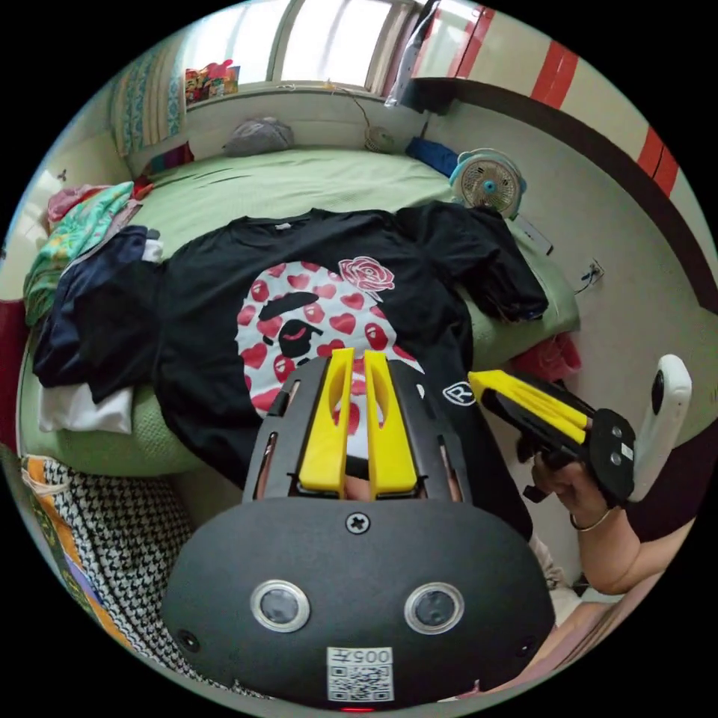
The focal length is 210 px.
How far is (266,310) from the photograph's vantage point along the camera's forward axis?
30.3 centimetres

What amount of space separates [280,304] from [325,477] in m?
0.30

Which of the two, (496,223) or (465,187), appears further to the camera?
(465,187)

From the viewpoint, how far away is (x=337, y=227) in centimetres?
41.1

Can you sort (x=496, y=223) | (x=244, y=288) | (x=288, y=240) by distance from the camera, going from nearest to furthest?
(x=244, y=288), (x=288, y=240), (x=496, y=223)

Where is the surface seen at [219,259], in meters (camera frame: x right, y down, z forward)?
(-0.274, -0.201, 0.319)

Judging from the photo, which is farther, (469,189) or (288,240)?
(469,189)

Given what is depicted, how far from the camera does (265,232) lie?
374 mm

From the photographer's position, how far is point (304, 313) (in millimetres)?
310

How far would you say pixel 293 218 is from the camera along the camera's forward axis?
1.353ft

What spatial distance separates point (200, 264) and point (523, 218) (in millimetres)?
1447

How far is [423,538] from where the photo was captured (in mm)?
43

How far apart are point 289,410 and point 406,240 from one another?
18.54 inches

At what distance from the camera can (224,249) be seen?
0.33 metres

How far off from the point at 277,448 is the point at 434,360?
0.28 meters

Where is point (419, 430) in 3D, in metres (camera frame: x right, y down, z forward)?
(0.022, 0.026, 0.078)

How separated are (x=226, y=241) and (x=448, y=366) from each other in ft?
1.59

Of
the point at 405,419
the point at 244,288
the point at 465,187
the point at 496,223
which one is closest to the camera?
the point at 405,419

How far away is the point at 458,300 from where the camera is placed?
37.3 centimetres

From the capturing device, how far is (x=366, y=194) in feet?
1.75

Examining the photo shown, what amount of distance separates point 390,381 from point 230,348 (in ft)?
0.88

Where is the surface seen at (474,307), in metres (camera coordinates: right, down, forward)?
(0.232, -0.115, 0.387)

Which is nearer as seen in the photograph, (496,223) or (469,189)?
(496,223)
